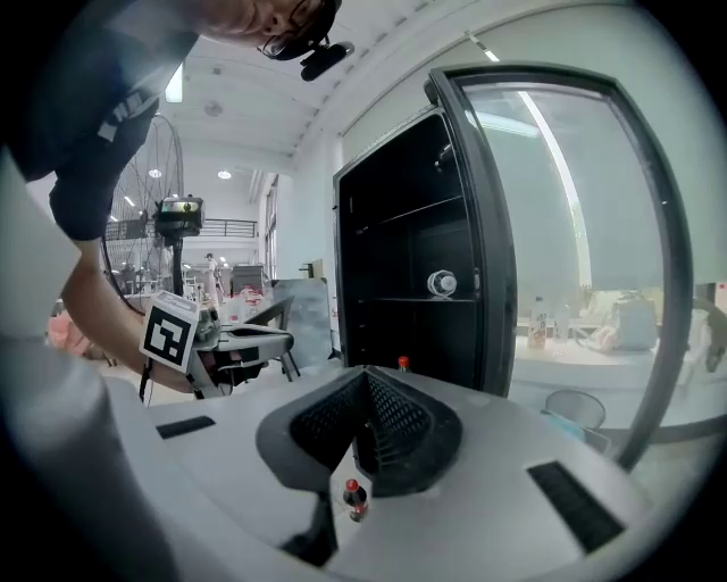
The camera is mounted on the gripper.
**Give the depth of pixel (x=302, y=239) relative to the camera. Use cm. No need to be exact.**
226 cm.

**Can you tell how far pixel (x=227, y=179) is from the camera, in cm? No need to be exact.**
541 cm.

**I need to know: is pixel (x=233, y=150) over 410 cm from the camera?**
No.

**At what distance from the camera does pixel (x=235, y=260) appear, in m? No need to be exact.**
6.27 m.

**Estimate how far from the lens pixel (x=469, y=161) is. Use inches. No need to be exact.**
6 in.

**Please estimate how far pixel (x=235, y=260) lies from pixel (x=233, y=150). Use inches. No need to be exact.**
224 in.

